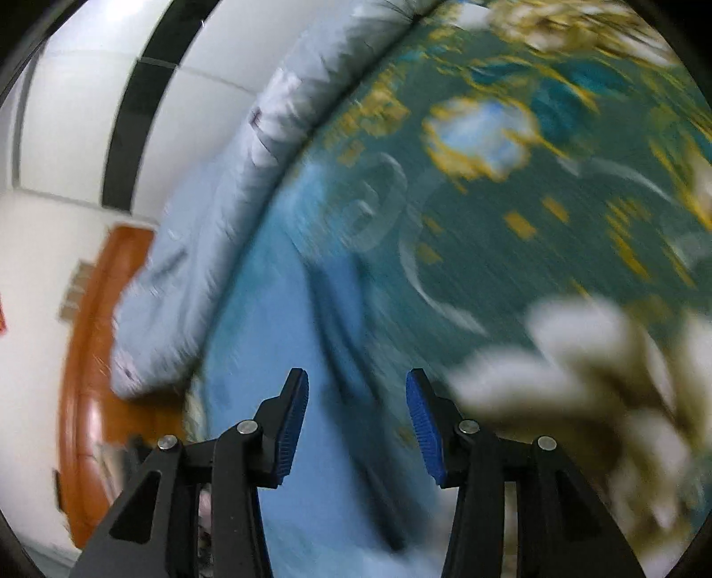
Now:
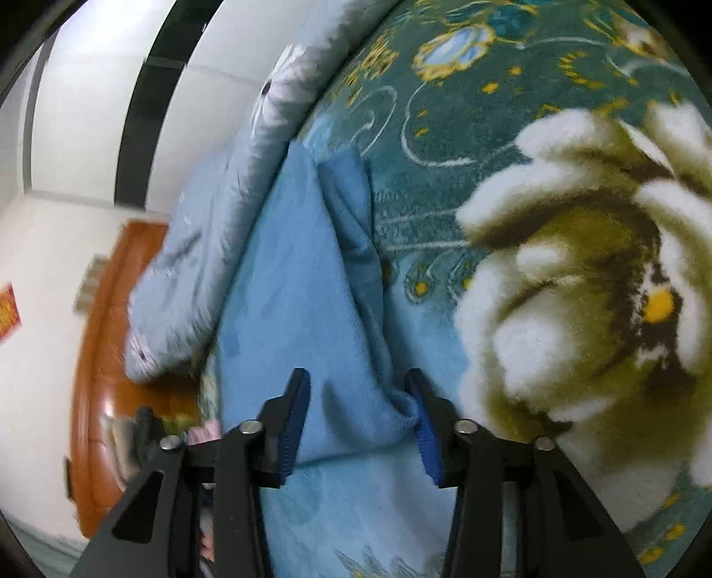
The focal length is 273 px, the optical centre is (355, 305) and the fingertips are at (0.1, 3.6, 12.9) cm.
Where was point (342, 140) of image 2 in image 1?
[337, 213]
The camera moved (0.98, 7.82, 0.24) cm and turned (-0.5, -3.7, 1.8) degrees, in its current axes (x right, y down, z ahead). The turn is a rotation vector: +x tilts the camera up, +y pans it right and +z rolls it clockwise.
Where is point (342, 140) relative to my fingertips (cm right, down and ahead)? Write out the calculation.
Match in image 1: (337, 213)
Lens distortion: too large to triangulate
Depth ≈ 23.4 cm
Right of the camera ≈ -1.3 cm
Down from the camera ≈ -16.3 cm
Offset = (right, down, depth) - fingertips = (-1.3, -16.3, 23.4) - (0.1, 3.6, 12.9) = (-1.4, -19.9, 10.5) cm
Between the fingers? no
